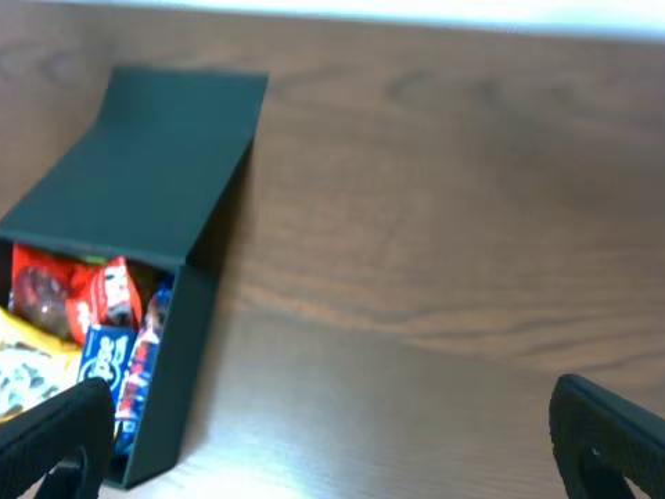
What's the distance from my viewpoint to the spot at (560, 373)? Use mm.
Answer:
About 393 mm.
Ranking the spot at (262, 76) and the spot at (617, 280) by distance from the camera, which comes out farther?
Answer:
I'd go with the spot at (262, 76).
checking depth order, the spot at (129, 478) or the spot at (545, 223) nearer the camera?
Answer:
The spot at (129, 478) is closer to the camera.
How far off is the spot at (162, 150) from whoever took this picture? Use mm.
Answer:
It's 482 mm away.
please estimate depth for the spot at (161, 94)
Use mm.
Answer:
The depth is 523 mm.
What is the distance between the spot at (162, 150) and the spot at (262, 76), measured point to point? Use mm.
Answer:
Roughly 140 mm.
